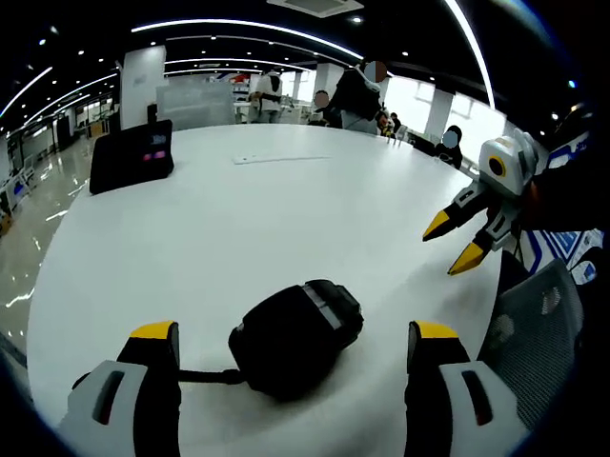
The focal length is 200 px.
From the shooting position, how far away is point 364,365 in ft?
0.490

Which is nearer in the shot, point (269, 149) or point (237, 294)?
point (237, 294)

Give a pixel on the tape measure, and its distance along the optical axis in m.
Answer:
(298, 334), 0.087 m

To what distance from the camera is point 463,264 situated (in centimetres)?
17.1

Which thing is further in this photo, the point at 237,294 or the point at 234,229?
the point at 234,229

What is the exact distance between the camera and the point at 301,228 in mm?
296

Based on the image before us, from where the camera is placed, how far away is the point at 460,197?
0.701 feet

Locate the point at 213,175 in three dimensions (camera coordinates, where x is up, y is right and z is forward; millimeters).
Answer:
(123, -189, 400)

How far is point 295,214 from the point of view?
1.057 ft

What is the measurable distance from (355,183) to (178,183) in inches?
16.06

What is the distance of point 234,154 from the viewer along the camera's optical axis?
1.711 ft

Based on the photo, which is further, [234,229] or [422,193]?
[422,193]

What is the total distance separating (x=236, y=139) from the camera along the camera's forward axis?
2.186 feet

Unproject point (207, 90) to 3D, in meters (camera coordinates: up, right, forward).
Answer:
(0.795, -0.526, 0.843)

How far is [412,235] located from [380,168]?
385 mm

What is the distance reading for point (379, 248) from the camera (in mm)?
287

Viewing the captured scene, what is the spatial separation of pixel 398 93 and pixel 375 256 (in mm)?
6982

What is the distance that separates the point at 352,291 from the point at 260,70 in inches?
288.84
